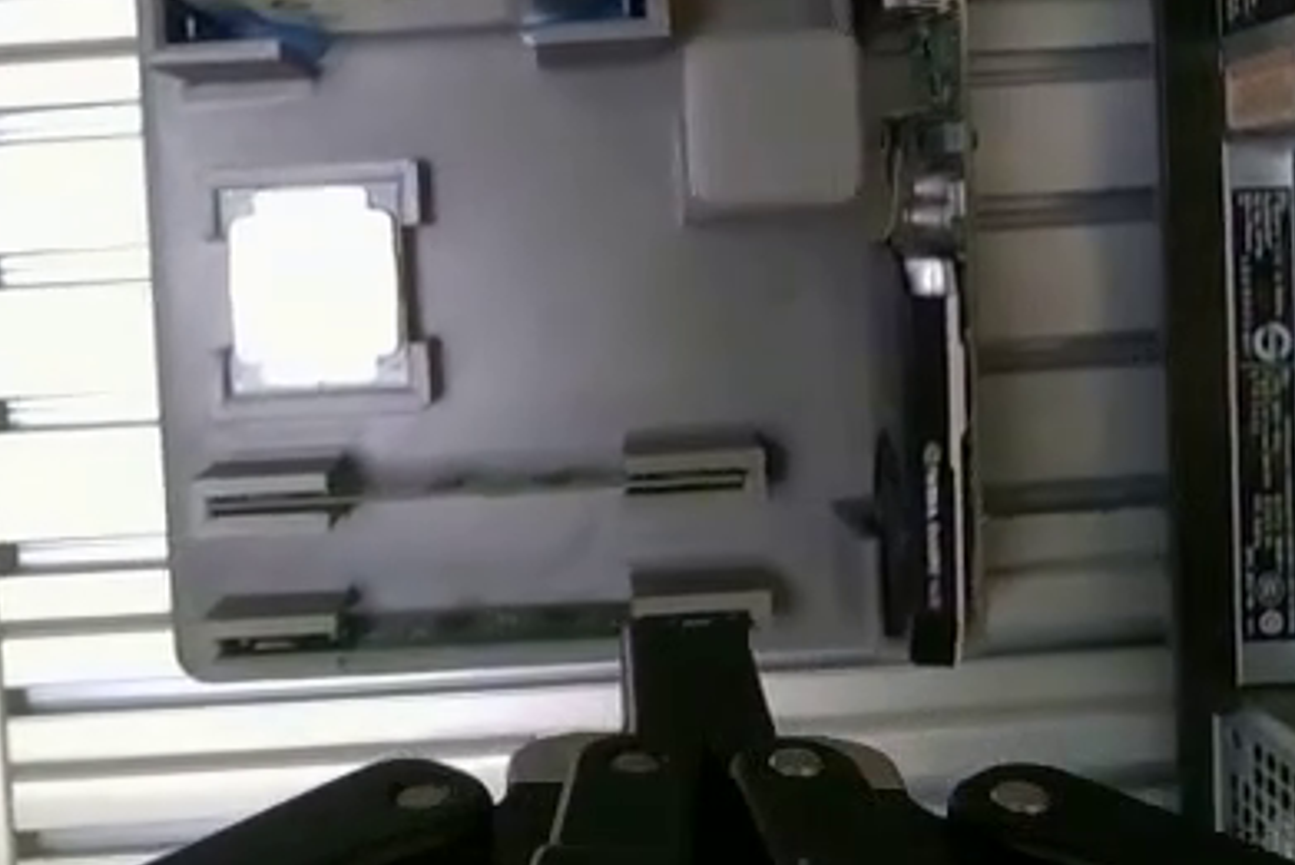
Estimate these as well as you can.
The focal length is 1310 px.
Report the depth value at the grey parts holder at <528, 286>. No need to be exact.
35cm

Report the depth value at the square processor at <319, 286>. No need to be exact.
33cm

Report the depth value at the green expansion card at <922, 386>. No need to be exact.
28cm

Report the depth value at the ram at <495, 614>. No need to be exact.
35cm

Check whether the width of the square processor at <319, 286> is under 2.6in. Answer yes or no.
Yes

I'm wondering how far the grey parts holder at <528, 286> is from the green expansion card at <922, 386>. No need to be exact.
11cm

